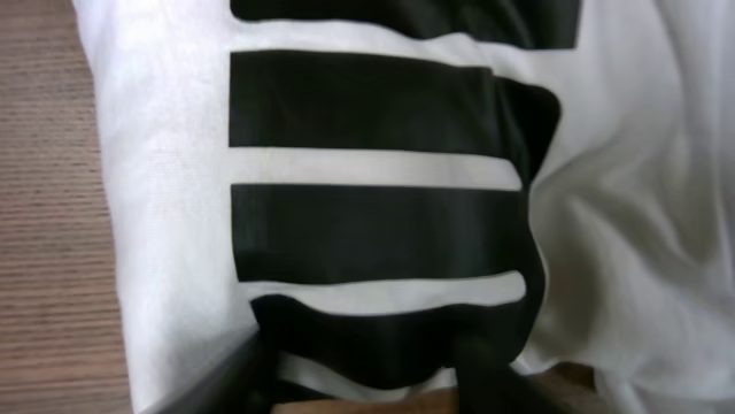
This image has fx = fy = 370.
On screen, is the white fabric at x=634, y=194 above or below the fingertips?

Above.

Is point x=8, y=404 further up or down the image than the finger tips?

Down.

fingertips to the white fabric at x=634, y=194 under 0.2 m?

Yes.

